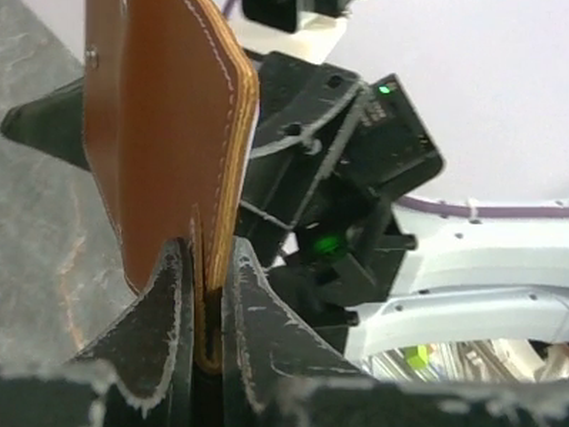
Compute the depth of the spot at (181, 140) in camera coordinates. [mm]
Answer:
141 millimeters
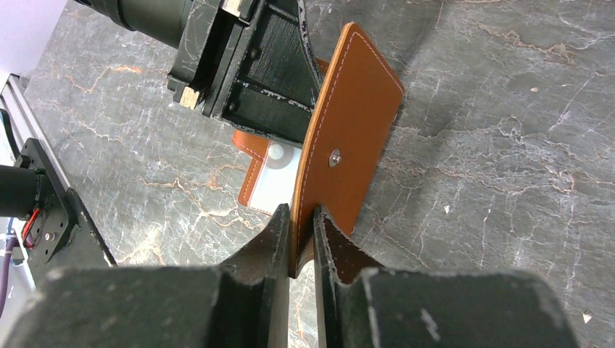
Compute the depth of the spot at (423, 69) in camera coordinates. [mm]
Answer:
191 millimeters
